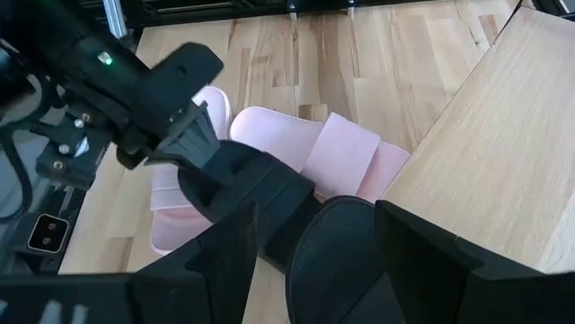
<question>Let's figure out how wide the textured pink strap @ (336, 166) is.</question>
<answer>Approximately 6.8 cm.</answer>
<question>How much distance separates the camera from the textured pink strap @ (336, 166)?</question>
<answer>Approximately 34.3 cm.</answer>
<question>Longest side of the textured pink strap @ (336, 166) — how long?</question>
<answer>Approximately 9.7 cm.</answer>
